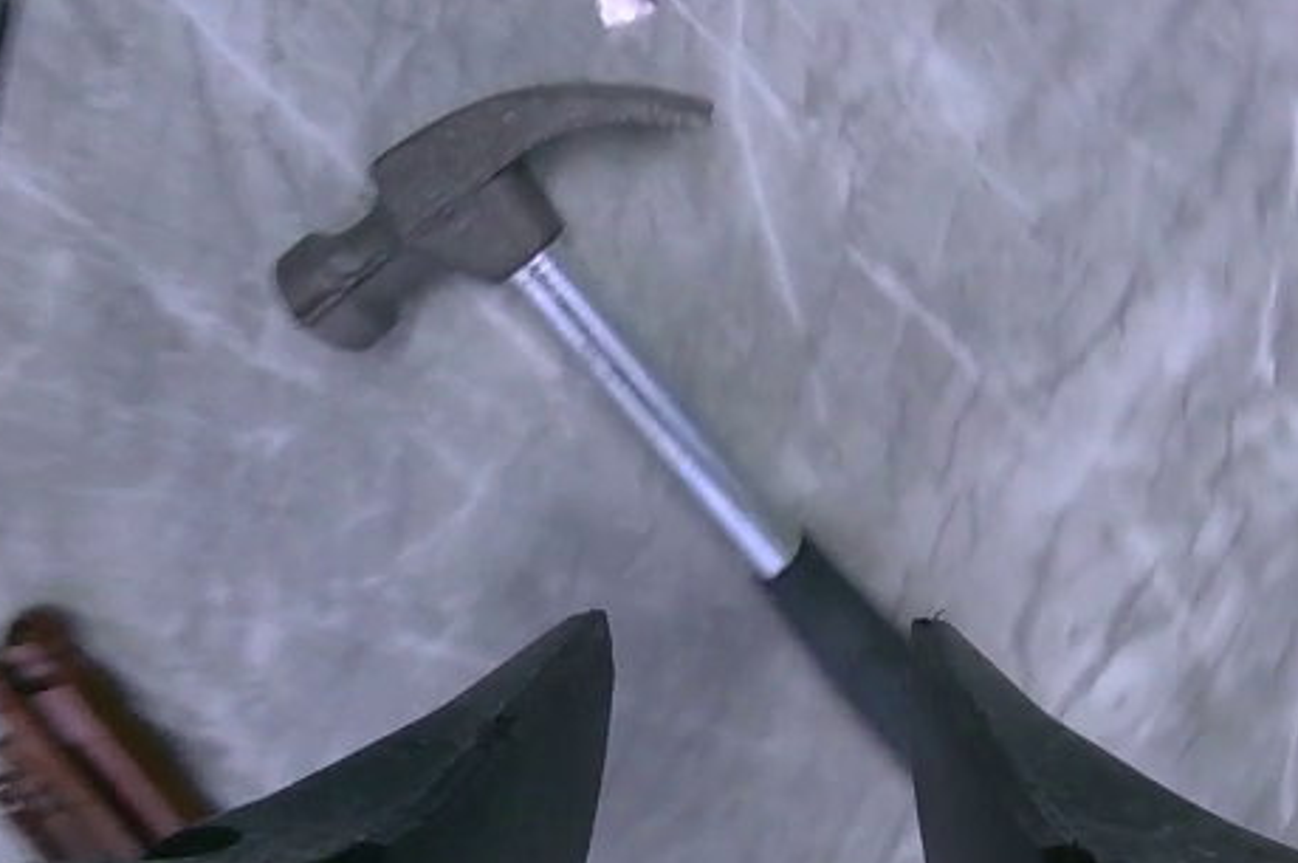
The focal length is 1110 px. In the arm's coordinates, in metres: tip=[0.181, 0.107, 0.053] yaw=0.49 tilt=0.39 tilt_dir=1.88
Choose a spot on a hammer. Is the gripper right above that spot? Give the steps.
Hammer: at (633, 399)
Spot straight below the gripper: (744, 487)
Error right in the picture ≈ -0.017 m
Error up in the picture ≈ 0.016 m
Picture right, in the arm's axes = (cos(yaw), sin(yaw)) = (cos(0.49), sin(0.49)) = (0.882, 0.471)
Picture up, in the arm's axes = (-sin(yaw), cos(yaw)) = (-0.471, 0.882)
Move = error right · picture right + error up · picture up = -0.017 · (0.882, 0.471) + 0.016 · (-0.471, 0.882) = (-0.023, 0.006) m
Target = tip + move = (0.181, 0.107) + (-0.023, 0.006) = (0.158, 0.113) m
Distance to move = √((-0.023)² + 0.006²) = 0.024 m
Lined up (within 0.02 m)? 0.024 ≥ 0.02, so no
